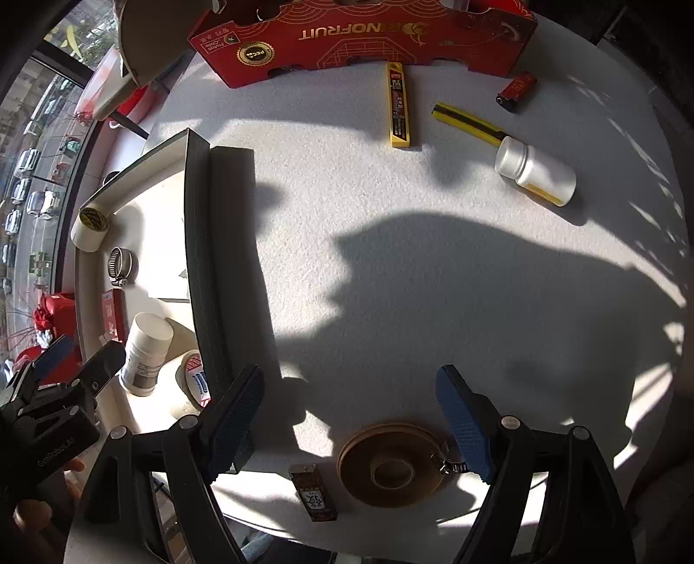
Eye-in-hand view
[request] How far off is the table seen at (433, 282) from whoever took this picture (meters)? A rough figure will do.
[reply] around 0.19 m
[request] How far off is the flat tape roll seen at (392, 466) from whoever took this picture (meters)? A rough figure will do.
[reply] around 0.18 m
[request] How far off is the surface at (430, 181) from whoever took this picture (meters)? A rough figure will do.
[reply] around 0.19 m
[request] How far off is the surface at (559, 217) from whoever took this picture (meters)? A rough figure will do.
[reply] around 0.18 m
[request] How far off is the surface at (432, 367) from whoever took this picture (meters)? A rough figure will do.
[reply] around 0.19 m
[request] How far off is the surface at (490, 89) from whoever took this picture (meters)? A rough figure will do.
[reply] around 0.18 m
